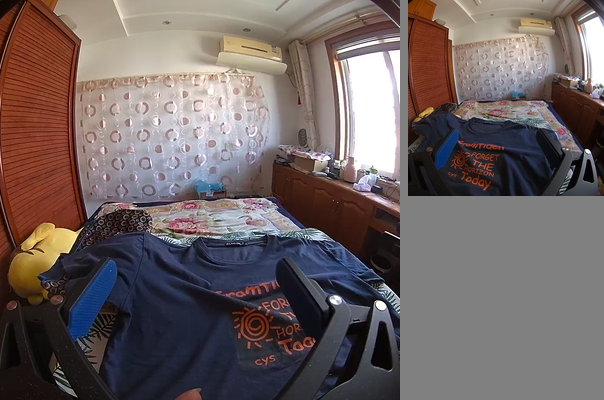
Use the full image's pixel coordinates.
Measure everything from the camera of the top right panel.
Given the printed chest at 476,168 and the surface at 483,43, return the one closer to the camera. Looks like the printed chest at 476,168.
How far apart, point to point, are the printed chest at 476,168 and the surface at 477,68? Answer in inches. Around 85.2 in, point to point.
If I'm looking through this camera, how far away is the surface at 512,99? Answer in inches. Roughly 78.6 in from the viewpoint.
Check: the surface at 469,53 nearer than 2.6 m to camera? yes
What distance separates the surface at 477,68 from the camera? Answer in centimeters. Maybe 207.1 cm.
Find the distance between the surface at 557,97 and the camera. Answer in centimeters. The surface at 557,97 sits about 175.3 cm away.
